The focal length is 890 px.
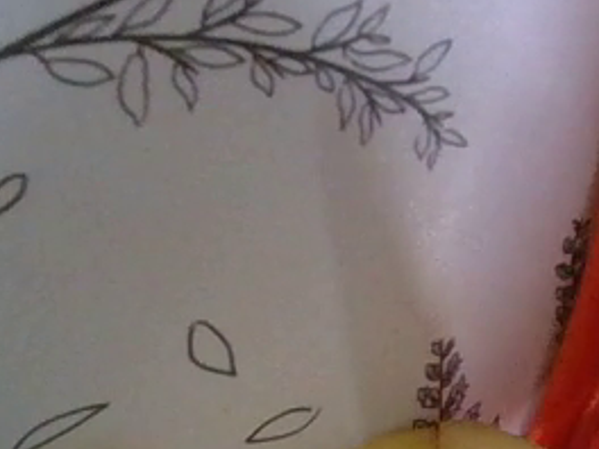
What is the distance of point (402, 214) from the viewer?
0.243 ft

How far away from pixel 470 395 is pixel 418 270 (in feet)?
0.061

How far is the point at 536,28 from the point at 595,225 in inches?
0.93

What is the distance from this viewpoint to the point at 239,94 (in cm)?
6.3

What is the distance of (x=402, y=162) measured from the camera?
0.071 meters

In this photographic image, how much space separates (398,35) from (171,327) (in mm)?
28

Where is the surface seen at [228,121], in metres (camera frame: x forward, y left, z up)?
(0.064, 0.005, 0.007)

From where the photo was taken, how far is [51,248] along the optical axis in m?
0.064

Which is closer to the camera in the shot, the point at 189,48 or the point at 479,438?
the point at 189,48

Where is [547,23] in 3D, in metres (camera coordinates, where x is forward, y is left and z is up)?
(0.070, -0.020, 0.017)

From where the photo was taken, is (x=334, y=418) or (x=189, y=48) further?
(x=334, y=418)

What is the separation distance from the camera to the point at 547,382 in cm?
9.3

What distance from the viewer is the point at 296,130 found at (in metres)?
0.066

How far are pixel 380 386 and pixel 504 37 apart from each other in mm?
34

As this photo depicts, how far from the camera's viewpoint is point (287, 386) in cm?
7.9

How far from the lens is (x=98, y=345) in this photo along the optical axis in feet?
0.227

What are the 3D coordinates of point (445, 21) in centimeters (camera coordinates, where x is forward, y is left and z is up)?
(6.6, -1.1, 1.6)

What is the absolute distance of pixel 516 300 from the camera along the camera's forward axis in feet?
0.279

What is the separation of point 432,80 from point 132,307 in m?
0.028

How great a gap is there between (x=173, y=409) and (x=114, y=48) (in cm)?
3.1
